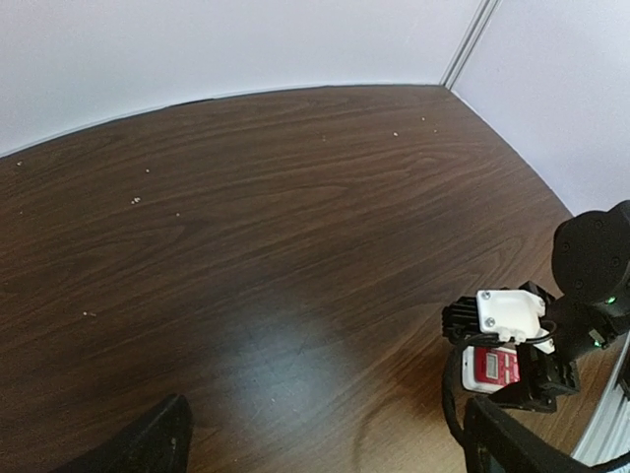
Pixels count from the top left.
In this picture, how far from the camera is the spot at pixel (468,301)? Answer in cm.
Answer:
24cm.
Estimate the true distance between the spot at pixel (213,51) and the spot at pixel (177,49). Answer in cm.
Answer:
6cm.
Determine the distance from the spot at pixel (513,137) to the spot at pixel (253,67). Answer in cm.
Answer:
62cm.
